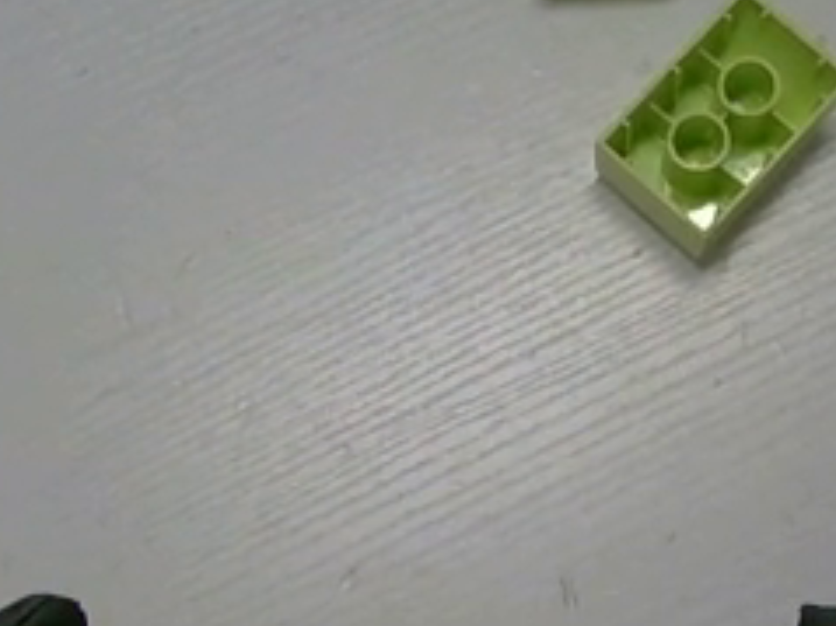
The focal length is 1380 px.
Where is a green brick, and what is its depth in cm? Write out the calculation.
Pixel: (697, 155)
Edge pixels: (641, 215), (804, 36)
Size in the image = √((804 − 641)² + (215 − 36)²) = 242 px
Physical size ≈ 5.2 cm
Distance from the camera = focal length × physical size / size in the image = 1380 × 5.2 / 242 = 29.7 cm
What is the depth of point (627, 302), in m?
0.313
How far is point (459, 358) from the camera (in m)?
0.315
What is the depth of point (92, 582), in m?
0.317
